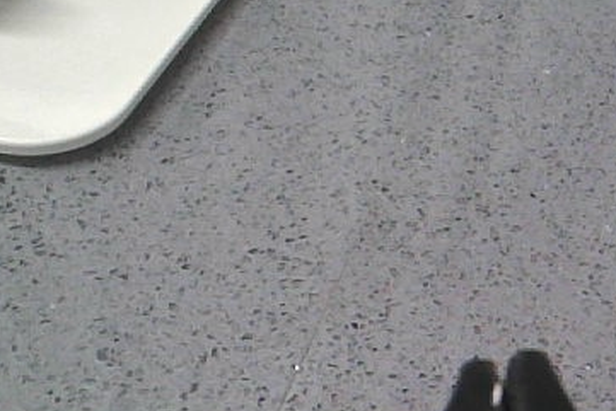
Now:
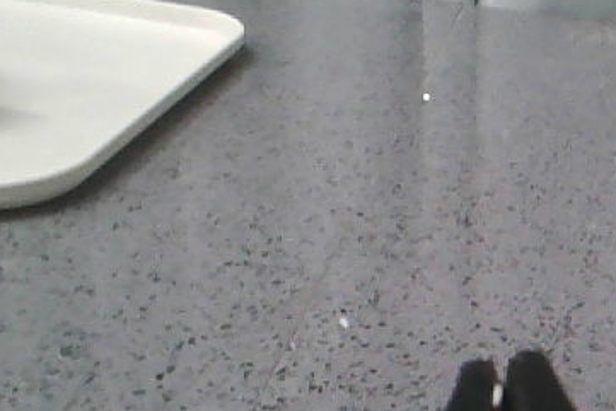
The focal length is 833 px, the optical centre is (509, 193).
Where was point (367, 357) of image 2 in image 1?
[370, 389]
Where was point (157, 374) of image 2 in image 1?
[182, 392]
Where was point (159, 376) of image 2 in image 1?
[184, 395]
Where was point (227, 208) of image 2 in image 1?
[257, 169]
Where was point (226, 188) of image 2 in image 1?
[257, 137]
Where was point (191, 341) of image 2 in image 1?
[214, 353]
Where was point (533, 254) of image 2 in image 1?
[542, 265]
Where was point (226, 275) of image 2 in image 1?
[250, 266]
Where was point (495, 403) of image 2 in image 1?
on the gripper
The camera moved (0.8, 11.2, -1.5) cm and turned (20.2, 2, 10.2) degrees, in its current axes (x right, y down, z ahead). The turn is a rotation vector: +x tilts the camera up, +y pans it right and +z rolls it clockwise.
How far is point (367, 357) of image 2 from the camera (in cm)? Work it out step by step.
Match in image 1: (370, 389)
Lens distortion: small
Without the rotation = (370, 389) rotated by (-20.2, -2, -10.2) degrees = (386, 775)
Parallax in y = 775 - 357 = 418 px
Pixels from centre = 775 - 193 = 582 px
Depth = (focal length * move down - pixels from centre * move ahead) / parallax = (833 * 11.2 - 582 * (-1.5)) / 418 = (9329.6 - (-873)) / 418 = 10202.6 / 418 = 24.4 cm
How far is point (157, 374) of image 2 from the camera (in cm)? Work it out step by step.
Match in image 1: (182, 392)
Lens distortion: small
Without the rotation = (182, 392) rotated by (-20.2, -2, -10.2) degrees = (162, 827)
Parallax in y = 827 - 374 = 453 px
Pixels from centre = 827 - 193 = 634 px
Depth = (focal length * move down - pixels from centre * move ahead) / parallax = (833 * 11.2 - 634 * (-1.5)) / 453 = (9329.6 - (-951)) / 453 = 10280.6 / 453 = 22.7 cm
